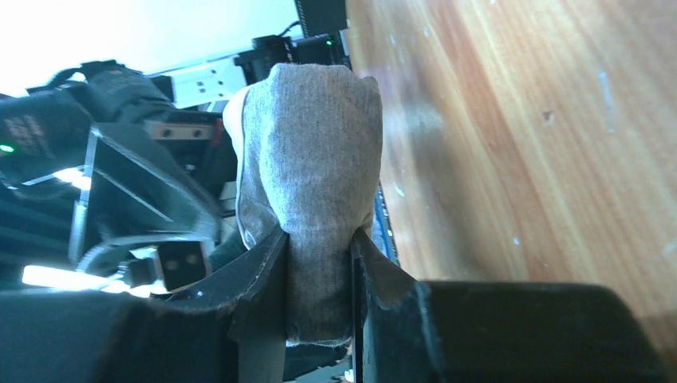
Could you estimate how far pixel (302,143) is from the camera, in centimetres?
12.2 cm
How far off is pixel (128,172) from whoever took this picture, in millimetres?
173 mm
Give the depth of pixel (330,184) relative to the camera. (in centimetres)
11.9 cm
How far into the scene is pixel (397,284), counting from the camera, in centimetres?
8.1 cm
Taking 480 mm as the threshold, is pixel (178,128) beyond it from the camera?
nope
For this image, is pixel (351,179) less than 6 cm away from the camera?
nope
